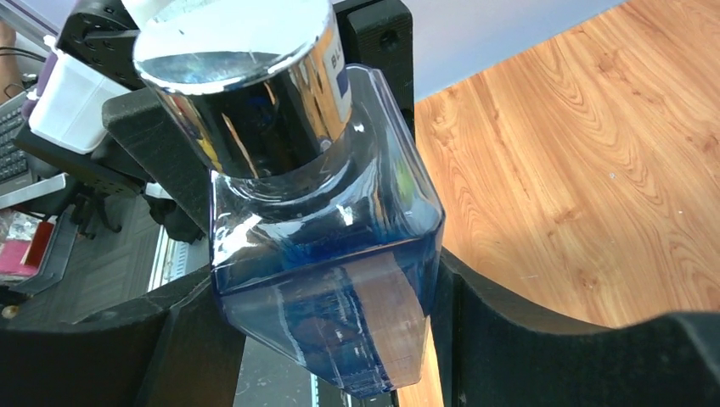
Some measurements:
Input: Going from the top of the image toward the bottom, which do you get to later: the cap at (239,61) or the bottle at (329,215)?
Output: The bottle
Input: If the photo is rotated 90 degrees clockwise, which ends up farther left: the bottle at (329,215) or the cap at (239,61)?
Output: The bottle
